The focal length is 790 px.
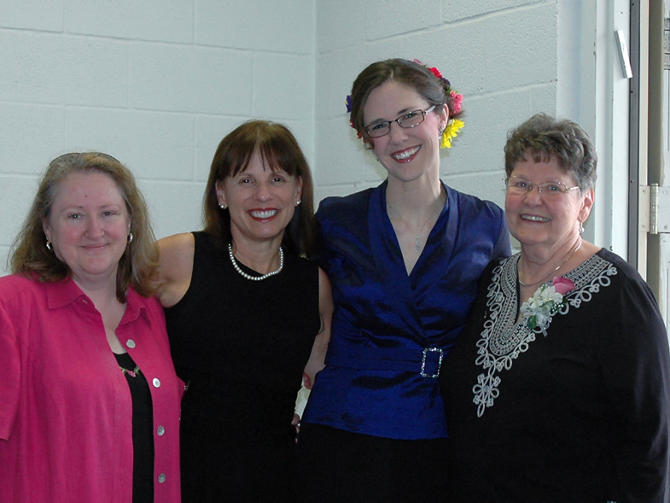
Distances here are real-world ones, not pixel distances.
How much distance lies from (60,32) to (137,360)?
1.74 m

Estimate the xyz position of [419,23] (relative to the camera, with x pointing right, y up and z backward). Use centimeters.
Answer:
(33, 89, -309)

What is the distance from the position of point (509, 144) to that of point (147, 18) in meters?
1.88

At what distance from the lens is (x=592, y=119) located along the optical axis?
97.3 inches

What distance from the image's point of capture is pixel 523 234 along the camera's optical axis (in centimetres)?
187

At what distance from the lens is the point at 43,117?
9.80 ft

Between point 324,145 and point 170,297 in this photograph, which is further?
point 324,145

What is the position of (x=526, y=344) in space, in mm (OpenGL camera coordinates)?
(439, -214, -1819)

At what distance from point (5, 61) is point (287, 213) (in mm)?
1497

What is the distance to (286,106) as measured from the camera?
11.6 feet

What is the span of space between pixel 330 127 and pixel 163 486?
6.85 ft

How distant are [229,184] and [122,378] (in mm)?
614

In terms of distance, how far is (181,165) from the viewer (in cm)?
328

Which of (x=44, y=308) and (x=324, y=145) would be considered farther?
(x=324, y=145)

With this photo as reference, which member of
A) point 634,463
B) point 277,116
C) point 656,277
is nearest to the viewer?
point 634,463

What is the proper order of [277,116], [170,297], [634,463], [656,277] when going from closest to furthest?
[634,463], [170,297], [656,277], [277,116]

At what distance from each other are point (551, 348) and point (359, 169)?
1.78m

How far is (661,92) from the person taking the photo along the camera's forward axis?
2557mm

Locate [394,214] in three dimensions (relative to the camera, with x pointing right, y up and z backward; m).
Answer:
(0.16, 0.10, -2.14)

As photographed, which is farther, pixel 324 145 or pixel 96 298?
pixel 324 145

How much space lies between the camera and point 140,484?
69.6 inches

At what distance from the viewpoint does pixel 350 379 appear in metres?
2.04

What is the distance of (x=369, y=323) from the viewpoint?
2052mm
